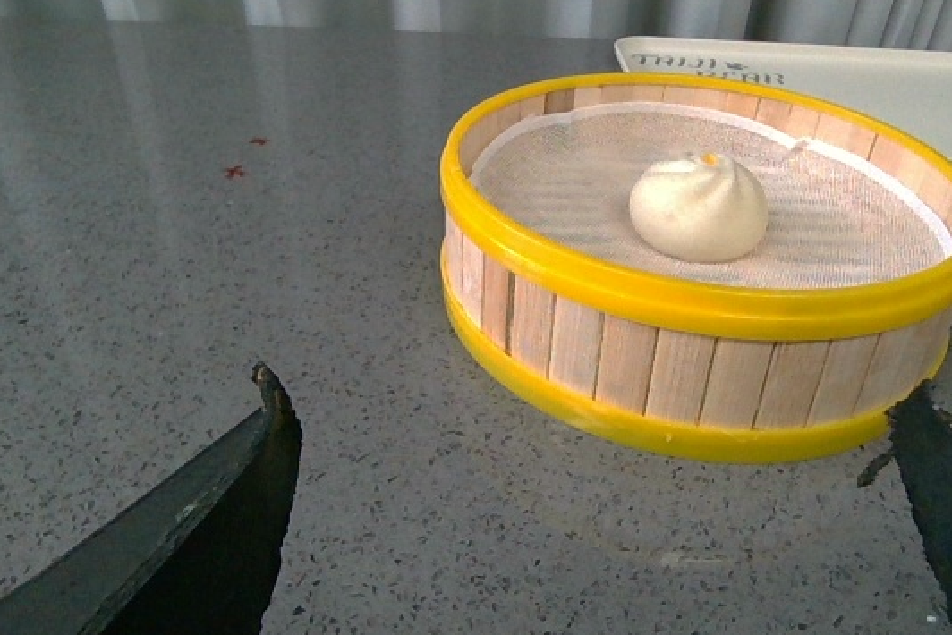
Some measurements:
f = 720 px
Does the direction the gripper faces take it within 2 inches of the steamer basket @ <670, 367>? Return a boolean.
False

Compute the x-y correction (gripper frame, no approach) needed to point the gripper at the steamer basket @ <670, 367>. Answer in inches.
1.4 right and 2.7 down

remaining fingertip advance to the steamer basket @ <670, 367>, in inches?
3.9

